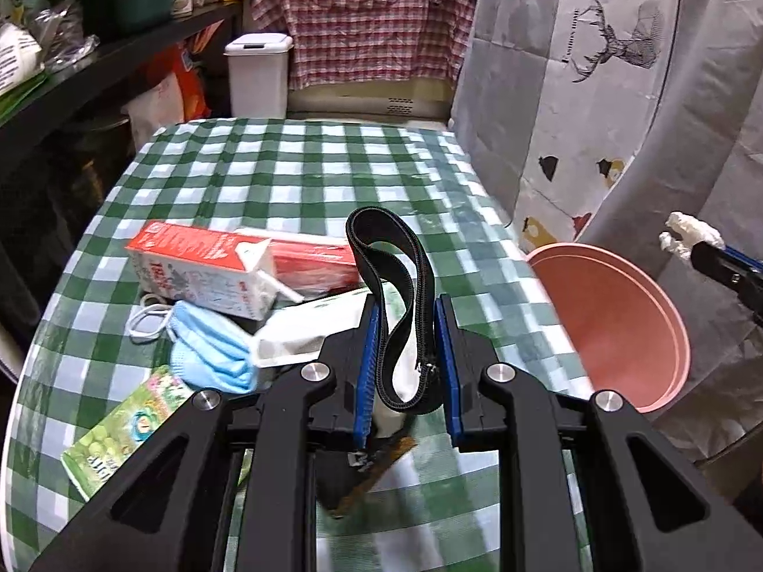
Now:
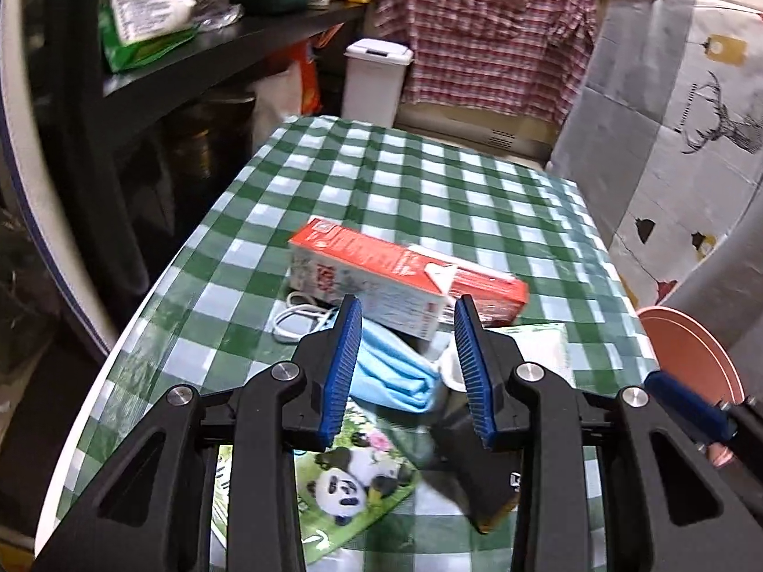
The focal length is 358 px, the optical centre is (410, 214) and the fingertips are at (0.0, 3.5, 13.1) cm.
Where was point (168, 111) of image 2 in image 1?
[31, 152]
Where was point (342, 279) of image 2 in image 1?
[170, 273]
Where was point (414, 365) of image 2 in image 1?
[238, 346]
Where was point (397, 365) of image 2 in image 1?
[225, 348]
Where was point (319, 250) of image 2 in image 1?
[147, 250]
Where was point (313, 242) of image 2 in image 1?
[143, 244]
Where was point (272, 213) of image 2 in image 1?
[135, 226]
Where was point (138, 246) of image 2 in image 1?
[24, 281]
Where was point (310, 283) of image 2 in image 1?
[153, 283]
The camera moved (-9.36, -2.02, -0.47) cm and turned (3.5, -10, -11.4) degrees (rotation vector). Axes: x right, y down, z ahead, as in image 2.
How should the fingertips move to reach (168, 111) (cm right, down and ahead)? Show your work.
Same point in image 1: (31, 152)
Lens distortion: too large to triangulate
Depth by eye ≈ 22.8 cm
Right of the camera ≈ -19.2 cm
Down from the camera ≈ -8.2 cm
Offset = (right, down, depth) - fingertips = (-19.2, -8.2, 22.8) - (0.0, 3.5, 13.1) = (-19.2, -11.7, 9.7) cm
Between the fingers? no
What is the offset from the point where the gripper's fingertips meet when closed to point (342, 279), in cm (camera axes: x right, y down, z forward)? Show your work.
Same point in image 1: (170, 273)
Lens distortion: too large to triangulate
Depth by eye ≈ 24.6 cm
Right of the camera = (x - centre x) × depth / focal length = (342 - 410) × 24.6 / 358 = -4.7 cm
Down from the camera = (y - centre y) × depth / focal length = (279 - 214) × 24.6 / 358 = 4.5 cm
Offset = (right, down, depth) - fingertips = (-4.7, 4.5, 24.6) - (0.0, 3.5, 13.1) = (-4.7, 1.0, 11.5) cm
Between the fingers? no
